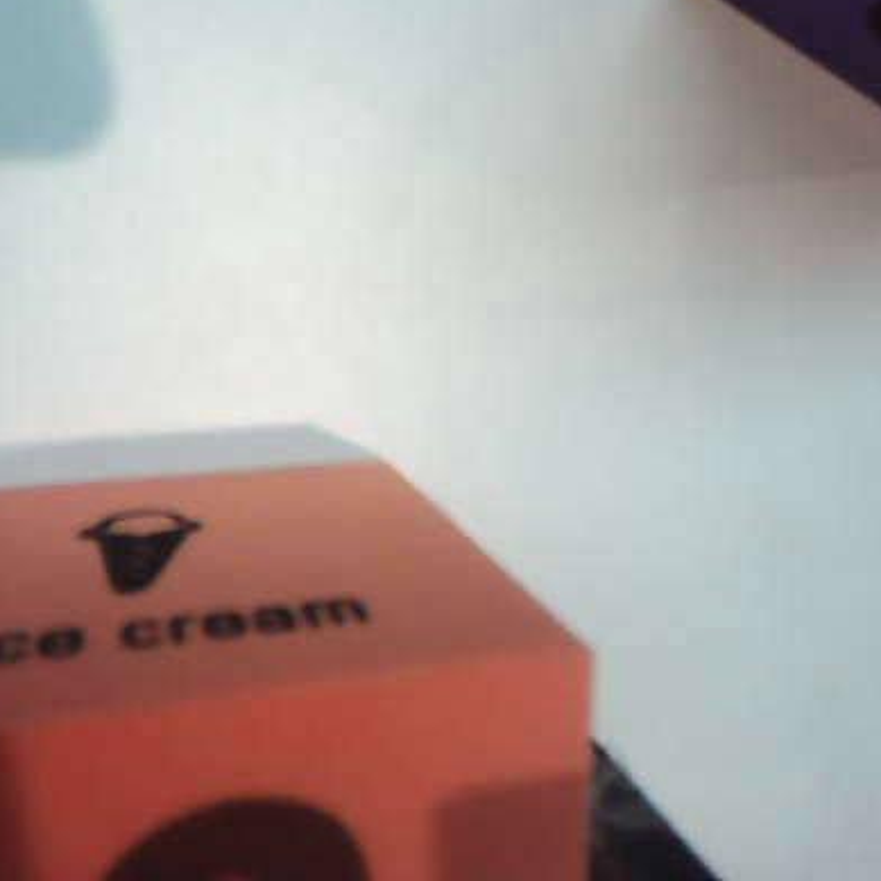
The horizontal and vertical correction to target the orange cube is 4 millimeters to the right and 28 millimeters up.
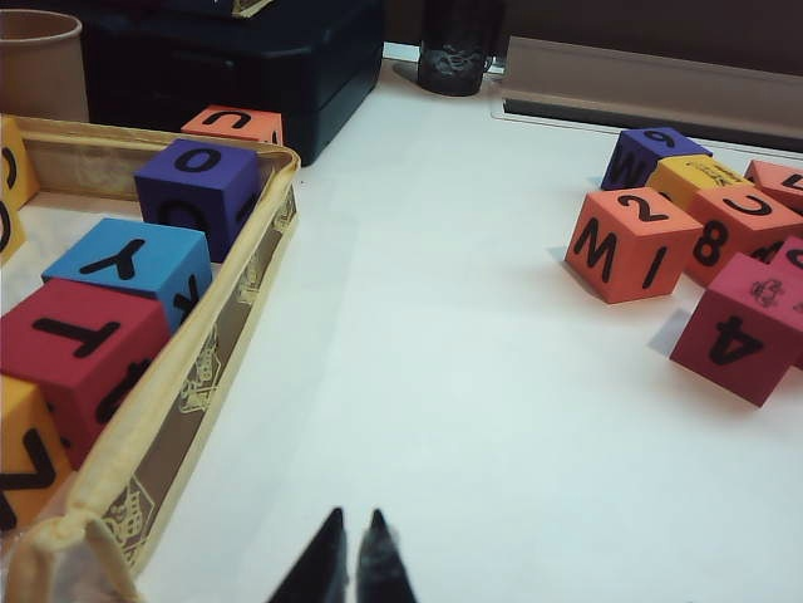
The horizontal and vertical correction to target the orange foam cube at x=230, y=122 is 114 millimeters to the left and 0 millimeters up.
